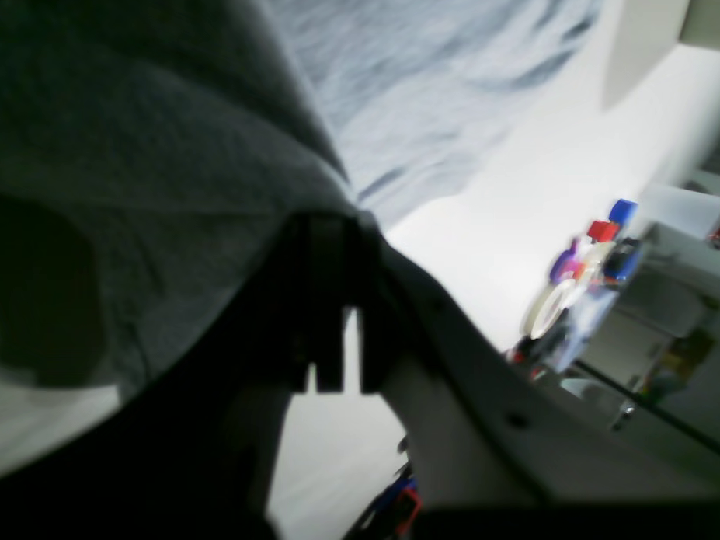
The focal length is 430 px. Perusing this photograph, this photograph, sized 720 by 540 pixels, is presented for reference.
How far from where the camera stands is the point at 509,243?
0.491 meters

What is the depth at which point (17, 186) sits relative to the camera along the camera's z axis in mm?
120

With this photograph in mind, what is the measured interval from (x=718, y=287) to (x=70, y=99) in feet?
15.858

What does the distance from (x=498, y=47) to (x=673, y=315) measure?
454.7 centimetres

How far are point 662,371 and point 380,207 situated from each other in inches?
183.86

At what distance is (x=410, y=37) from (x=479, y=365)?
0.197 m

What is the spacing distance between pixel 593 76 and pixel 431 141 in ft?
0.887

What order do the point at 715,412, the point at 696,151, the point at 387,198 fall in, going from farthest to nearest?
the point at 715,412 → the point at 696,151 → the point at 387,198

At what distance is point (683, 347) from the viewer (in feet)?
12.671

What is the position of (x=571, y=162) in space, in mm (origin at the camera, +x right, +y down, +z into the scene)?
(249, -126, 510)

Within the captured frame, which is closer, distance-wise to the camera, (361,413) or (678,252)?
(361,413)

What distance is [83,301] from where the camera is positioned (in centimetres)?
15.4

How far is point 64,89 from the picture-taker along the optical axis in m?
0.113

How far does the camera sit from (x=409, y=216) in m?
0.292

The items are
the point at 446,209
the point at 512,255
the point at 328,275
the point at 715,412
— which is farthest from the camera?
the point at 715,412

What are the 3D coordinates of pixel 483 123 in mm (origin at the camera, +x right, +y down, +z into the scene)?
(91, -108, 319)

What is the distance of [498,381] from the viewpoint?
6.4cm

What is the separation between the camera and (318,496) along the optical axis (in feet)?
1.478

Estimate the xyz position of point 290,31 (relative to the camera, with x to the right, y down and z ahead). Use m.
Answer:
(-0.028, -0.096, 0.170)

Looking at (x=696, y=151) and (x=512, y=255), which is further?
(x=696, y=151)

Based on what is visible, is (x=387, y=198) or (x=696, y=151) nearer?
(x=387, y=198)

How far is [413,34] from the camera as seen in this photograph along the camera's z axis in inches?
8.50

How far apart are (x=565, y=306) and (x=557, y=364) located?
142 millimetres
